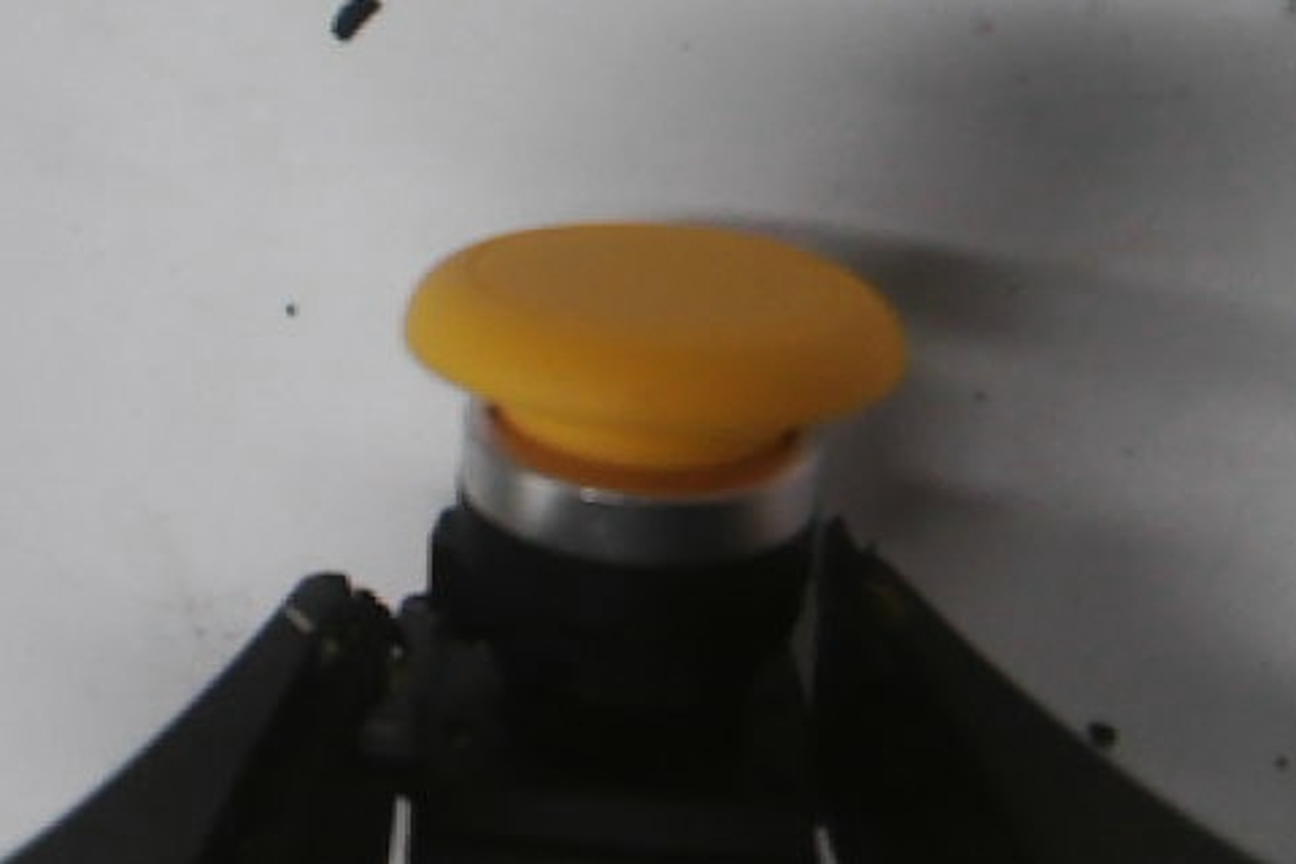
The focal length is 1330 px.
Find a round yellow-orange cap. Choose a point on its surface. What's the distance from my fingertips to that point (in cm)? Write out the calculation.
Where the fingertips would meet: at (606, 670), depth: about 11.7 cm
Round yellow-orange cap: at (625, 344), depth: about 9.3 cm
Forward = object depth - fingertip depth = 9.3 - 11.7 = -2.4 cm
Right of the fingertips: about 0.1 cm
Down from the fingertips: about -2.9 cm
Distance = sqrt(forward^2 + right^2 + down^2) = sqrt((-2.4)^2 + 0.1^2 + (-2.9)^2) = 3.8 cm
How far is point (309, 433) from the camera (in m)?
0.151
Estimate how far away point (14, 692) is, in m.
0.164
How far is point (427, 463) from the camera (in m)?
0.149
